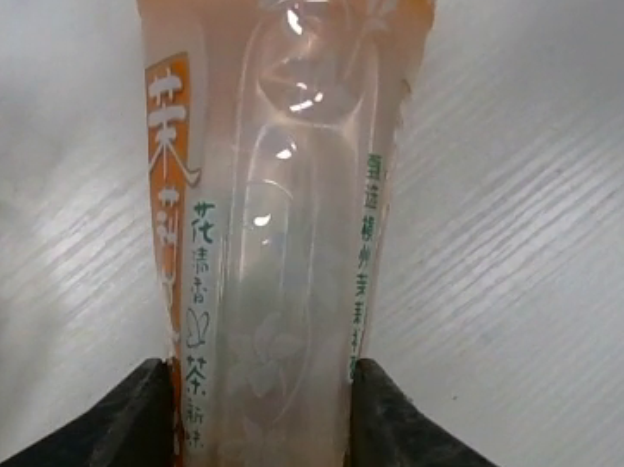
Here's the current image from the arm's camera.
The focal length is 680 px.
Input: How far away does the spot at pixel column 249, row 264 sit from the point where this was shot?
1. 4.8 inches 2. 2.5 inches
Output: 1
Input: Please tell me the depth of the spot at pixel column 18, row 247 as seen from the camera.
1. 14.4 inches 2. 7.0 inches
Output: 2
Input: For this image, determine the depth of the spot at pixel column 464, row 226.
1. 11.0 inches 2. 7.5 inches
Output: 2
